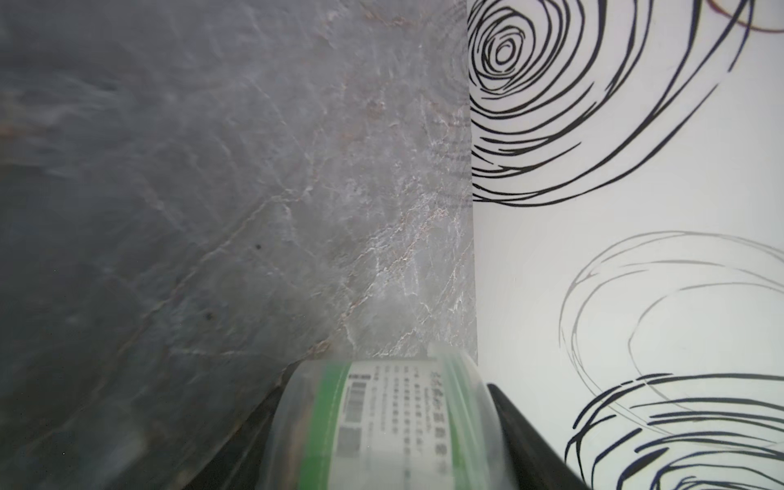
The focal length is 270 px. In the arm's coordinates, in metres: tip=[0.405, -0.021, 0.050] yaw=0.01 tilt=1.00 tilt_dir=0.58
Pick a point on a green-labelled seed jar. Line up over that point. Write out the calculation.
Green-labelled seed jar: at (382, 428)
Where the gripper would land: (309, 367)
Gap right in the picture ≈ -0.023 m (measured parallel to the ground, though from here the point appears right of the landing spot)
Gap up in the picture ≈ 0.008 m (measured parallel to the ground, though from here the point appears below the landing spot)
Picture right, in the arm's axes = (cos(yaw), sin(yaw)) = (cos(0.01), sin(0.01)) = (1.000, 0.010)
Picture up, in the arm's axes = (-sin(yaw), cos(yaw)) = (-0.010, 1.000)
Move = gap right * picture right + gap up * picture up = -0.023 * (1.000, 0.010) + 0.008 * (-0.010, 1.000) = (-0.023, 0.008) m
Goal = tip + move = (0.405, -0.021) + (-0.023, 0.008) = (0.382, -0.013) m
Distance to move = sqrt((-0.023)^2 + 0.008^2) = 0.024 m
Already lined up (within 0.02 m)? 0.024 >= 0.02, so no
